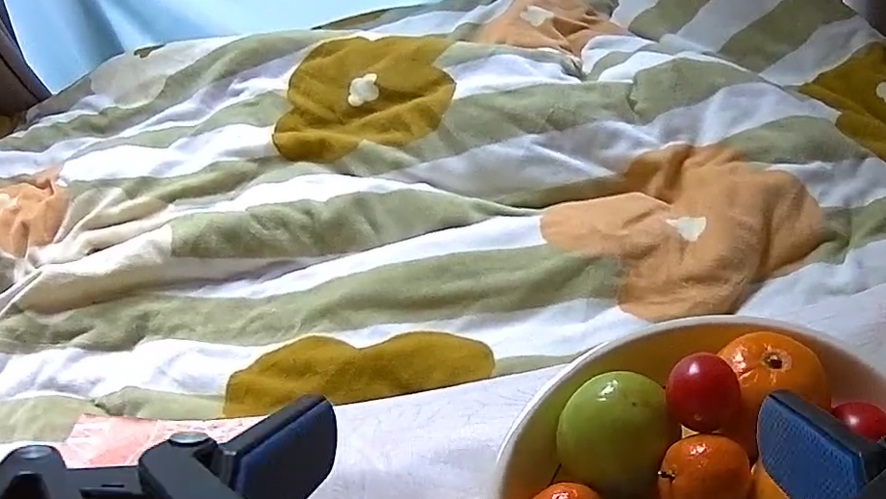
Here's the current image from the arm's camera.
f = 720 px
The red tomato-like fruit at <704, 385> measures 31 mm across.
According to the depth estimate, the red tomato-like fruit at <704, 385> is 276 mm from the camera.
